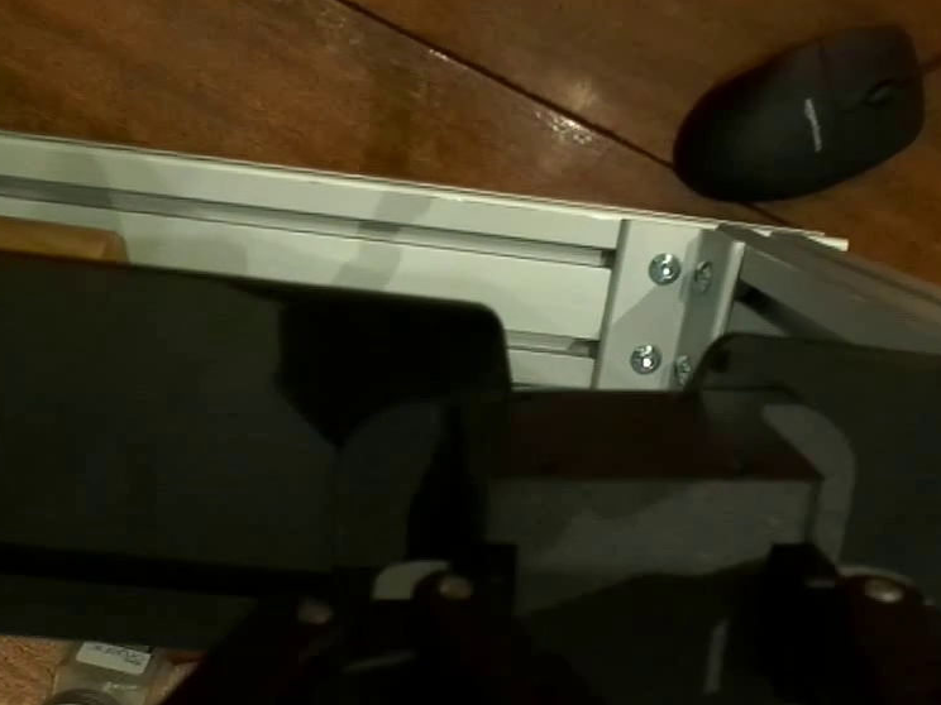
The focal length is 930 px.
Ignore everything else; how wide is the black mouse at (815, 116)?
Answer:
6.0 centimetres
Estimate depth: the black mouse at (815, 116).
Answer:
39.4 centimetres
